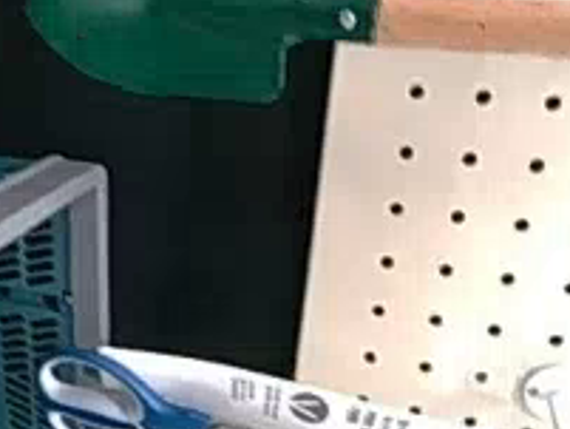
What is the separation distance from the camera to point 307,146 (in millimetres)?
353

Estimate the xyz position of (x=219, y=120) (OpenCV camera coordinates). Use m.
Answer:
(-0.039, -0.054, 0.358)

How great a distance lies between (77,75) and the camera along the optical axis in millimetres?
367

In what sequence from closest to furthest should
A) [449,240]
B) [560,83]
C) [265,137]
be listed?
[560,83] → [449,240] → [265,137]

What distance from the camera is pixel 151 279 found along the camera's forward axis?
1.305 ft

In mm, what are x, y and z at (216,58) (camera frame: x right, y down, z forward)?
(-26, -58, 230)

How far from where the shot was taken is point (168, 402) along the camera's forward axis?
0.28 m

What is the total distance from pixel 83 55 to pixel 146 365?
138 mm

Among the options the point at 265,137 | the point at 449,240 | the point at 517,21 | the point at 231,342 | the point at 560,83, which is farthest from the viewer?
the point at 231,342

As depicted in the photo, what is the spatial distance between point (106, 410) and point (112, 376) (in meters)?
0.02

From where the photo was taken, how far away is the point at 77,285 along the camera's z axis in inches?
13.63

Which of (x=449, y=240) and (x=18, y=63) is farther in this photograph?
(x=18, y=63)

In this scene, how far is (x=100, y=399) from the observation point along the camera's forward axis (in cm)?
28.0

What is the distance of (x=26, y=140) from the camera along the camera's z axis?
0.39 metres

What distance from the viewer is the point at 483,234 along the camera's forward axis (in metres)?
0.32

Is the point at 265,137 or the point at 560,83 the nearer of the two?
the point at 560,83

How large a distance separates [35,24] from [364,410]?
0.654 ft

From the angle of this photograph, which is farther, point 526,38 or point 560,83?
point 560,83

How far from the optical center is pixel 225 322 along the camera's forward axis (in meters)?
0.40

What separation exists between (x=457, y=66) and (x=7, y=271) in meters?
0.27

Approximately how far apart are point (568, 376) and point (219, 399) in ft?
0.60

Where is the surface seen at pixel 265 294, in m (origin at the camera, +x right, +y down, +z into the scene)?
(-0.014, 0.050, 0.388)

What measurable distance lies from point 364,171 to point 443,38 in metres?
0.11
